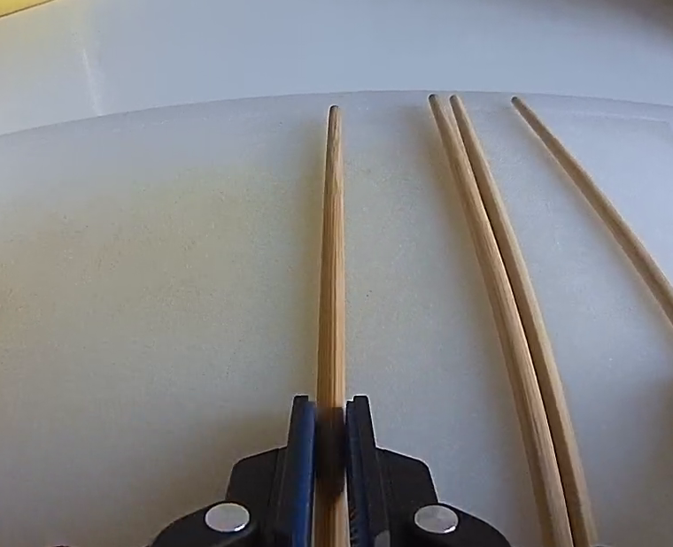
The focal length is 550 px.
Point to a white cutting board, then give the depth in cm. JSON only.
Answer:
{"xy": [116, 304], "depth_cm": 15.2}

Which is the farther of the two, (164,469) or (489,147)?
(489,147)

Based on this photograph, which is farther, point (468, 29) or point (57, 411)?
point (468, 29)

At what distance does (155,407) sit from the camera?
0.13 m

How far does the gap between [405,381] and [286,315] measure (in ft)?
0.12

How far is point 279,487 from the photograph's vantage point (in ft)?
0.28

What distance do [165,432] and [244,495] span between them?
0.165 ft

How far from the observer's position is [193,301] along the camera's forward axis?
0.503ft

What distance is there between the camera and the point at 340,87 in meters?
0.23

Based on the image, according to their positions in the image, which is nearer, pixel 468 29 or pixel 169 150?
pixel 169 150

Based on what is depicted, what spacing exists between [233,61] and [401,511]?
224mm

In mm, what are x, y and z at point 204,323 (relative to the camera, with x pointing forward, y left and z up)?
(149, 37, -14)

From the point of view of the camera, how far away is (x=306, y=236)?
0.17 meters

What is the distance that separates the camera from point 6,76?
246 mm

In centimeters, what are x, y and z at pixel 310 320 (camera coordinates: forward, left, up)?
(15.0, 0.7, -1.3)

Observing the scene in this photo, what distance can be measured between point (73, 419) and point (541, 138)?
0.19 metres

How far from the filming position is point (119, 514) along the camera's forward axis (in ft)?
0.38

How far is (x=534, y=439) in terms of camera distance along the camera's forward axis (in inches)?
4.97
